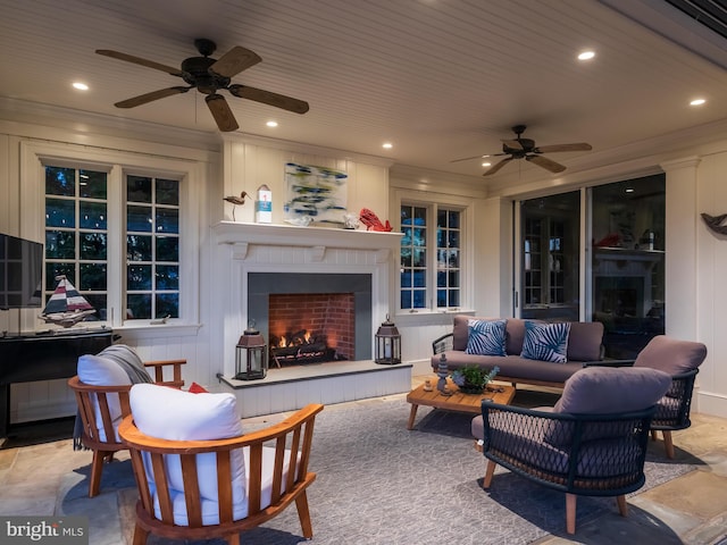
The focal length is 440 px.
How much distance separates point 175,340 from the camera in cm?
457

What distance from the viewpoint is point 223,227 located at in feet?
14.5

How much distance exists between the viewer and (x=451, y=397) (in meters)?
3.70

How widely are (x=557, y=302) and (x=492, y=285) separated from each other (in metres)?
0.92

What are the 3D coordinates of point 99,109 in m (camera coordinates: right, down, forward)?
(-2.40, -1.48, 4.04)

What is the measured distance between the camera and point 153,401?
6.10 feet

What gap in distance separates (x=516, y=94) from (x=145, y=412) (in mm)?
3479

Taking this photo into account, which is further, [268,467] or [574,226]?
[574,226]

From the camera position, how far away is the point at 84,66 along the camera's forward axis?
319 centimetres

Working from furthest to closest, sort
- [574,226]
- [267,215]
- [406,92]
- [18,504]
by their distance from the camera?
[574,226] → [267,215] → [406,92] → [18,504]

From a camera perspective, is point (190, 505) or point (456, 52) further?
point (456, 52)

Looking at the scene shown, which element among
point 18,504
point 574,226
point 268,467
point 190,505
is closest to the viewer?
point 190,505

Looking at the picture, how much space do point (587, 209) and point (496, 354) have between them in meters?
2.29

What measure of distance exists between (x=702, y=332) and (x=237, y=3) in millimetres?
4973

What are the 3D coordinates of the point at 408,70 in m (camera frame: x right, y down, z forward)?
(0.33, -1.48, 3.26)

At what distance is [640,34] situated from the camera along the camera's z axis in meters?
2.72

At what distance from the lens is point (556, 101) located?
376 centimetres

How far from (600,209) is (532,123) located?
196cm

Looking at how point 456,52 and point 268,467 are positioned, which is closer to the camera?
point 268,467

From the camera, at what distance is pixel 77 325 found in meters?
4.18

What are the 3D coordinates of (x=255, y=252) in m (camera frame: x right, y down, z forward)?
(-1.14, -0.21, 4.68)

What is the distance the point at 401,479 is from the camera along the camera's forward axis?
292 centimetres

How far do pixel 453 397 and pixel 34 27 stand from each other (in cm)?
386
